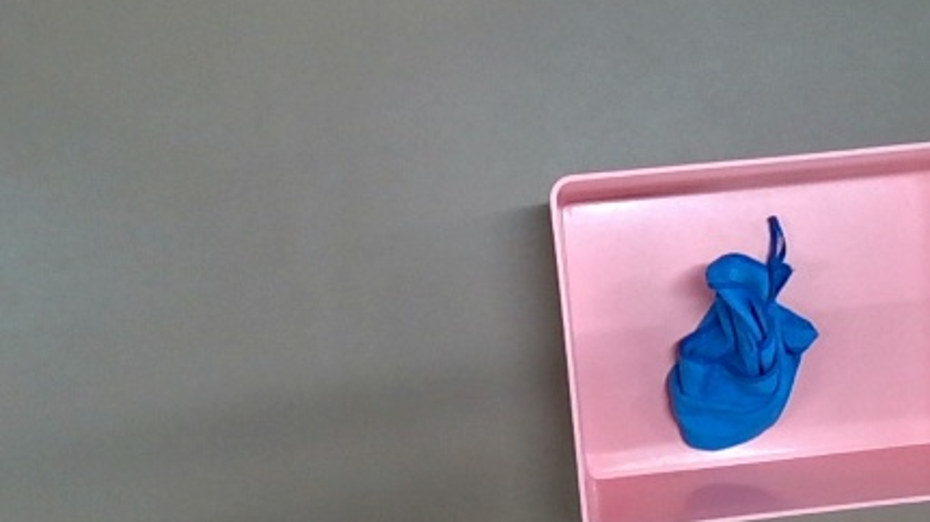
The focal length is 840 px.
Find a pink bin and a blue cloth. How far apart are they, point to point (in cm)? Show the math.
Pink bin: pixel (913, 238), depth ~ 63.4 cm
Blue cloth: pixel (732, 378), depth ~ 62.5 cm
Difference in the image plane ~ 17.7 cm
Depth difference = 63.4 - 62.5 = 0.9 cm
Total distance = sqrt(difference in the image plane**2 + depth difference**2) = sqrt(17.7**2 + 0.9**2) = 17.7 cm
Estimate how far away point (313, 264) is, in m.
0.623
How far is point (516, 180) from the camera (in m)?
0.618
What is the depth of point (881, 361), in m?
0.650
